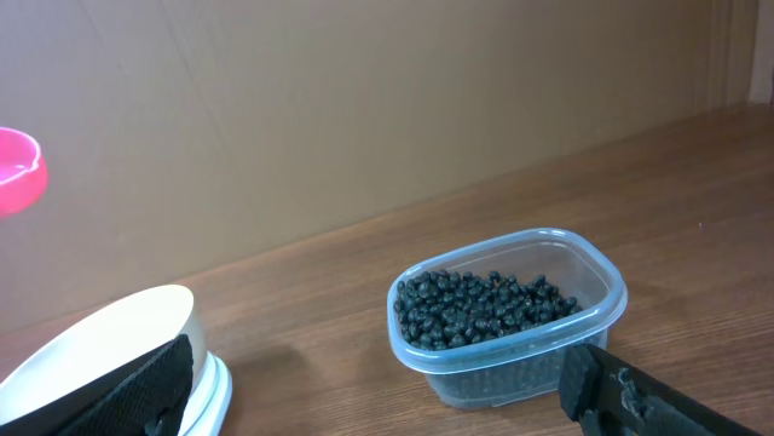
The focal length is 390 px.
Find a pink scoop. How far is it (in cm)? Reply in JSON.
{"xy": [22, 164], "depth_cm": 27.2}
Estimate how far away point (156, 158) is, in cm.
59.1
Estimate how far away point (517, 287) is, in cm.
31.3
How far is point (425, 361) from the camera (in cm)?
24.8
